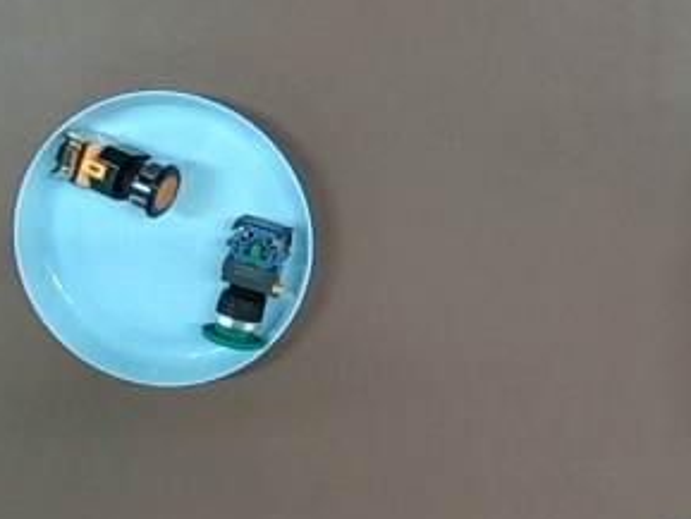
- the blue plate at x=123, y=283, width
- Around 7.2 inches.
